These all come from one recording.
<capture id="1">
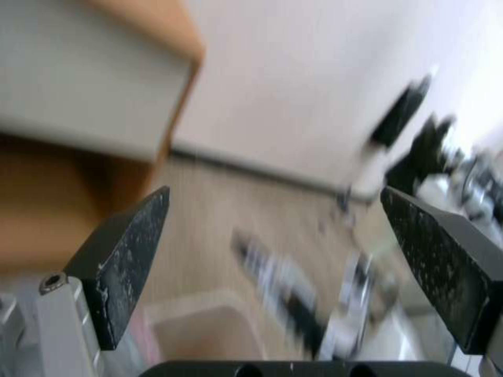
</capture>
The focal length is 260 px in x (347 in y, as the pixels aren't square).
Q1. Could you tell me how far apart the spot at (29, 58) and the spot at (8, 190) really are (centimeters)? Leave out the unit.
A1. 34.6

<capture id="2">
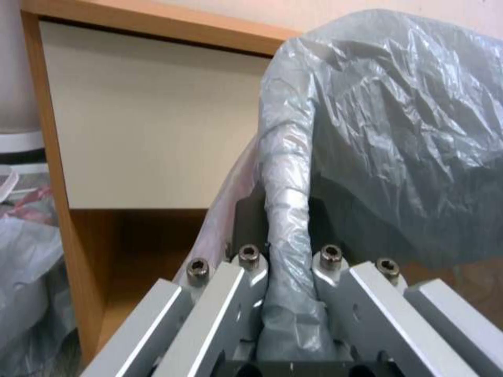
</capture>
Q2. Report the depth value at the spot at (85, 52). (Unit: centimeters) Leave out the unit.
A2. 21.9

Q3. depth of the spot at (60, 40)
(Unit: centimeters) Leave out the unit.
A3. 21.1

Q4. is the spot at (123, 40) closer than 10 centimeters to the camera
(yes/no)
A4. No

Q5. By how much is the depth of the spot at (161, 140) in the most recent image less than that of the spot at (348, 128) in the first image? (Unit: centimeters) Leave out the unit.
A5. 107.5

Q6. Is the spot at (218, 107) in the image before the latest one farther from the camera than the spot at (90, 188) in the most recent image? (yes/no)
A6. Yes

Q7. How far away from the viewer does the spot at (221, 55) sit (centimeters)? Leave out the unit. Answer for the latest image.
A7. 24.7

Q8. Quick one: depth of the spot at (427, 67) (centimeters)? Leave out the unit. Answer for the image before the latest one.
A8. 137.8

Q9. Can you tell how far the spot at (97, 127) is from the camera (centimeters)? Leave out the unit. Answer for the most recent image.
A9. 24.7

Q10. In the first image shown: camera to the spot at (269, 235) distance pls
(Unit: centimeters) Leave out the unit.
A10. 109.6

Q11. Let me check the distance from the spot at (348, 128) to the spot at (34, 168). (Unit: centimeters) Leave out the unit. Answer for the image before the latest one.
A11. 127.9

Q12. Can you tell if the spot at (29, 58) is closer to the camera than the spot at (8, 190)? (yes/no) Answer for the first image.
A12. Yes

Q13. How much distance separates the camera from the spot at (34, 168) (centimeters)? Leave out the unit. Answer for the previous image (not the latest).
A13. 54.8

